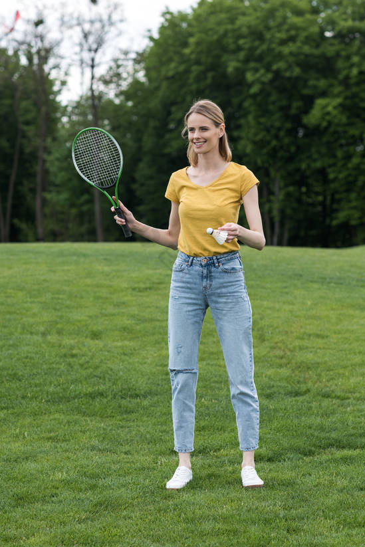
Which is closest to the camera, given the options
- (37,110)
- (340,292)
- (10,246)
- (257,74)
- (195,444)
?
(195,444)

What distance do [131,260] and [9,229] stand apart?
123 ft

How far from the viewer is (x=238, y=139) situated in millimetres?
40676

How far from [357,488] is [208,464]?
1.22 metres

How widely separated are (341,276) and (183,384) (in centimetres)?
1046

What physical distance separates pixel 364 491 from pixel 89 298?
7.81 meters

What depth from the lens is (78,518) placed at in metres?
4.80

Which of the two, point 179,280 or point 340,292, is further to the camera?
point 340,292

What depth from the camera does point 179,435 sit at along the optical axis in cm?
535

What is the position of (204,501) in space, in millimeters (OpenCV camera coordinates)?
(150, 1555, 5040)

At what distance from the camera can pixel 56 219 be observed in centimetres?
5802

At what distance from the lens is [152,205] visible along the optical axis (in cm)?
4428

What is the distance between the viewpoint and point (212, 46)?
1573 inches

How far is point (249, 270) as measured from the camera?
15287 millimetres

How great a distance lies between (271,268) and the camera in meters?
15.7

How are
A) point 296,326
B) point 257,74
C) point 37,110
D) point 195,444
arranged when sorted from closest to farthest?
point 195,444, point 296,326, point 257,74, point 37,110

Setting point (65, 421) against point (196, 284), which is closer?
point (196, 284)

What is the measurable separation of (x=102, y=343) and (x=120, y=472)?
4395mm

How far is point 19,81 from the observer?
48089 millimetres

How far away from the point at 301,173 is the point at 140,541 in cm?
3723

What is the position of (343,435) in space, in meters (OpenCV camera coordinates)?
(1.46, 1.47, 6.71)

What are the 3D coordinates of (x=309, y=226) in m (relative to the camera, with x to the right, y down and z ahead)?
(7.47, -2.78, 43.16)

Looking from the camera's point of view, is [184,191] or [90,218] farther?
[90,218]
